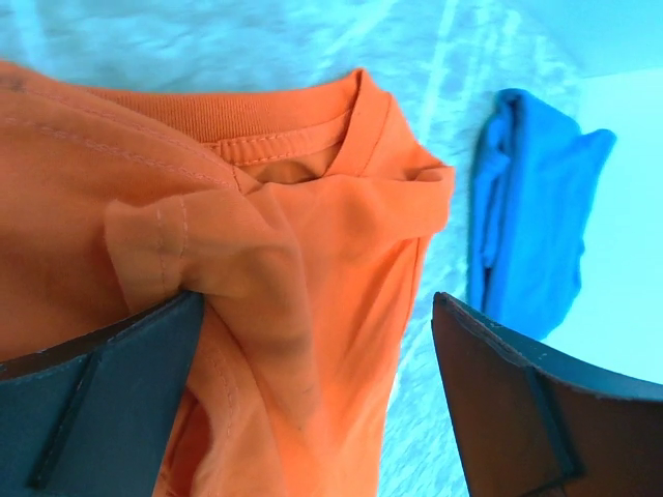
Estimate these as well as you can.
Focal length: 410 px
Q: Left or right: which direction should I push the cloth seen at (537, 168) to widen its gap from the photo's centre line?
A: right
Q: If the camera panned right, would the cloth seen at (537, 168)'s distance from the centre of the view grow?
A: no
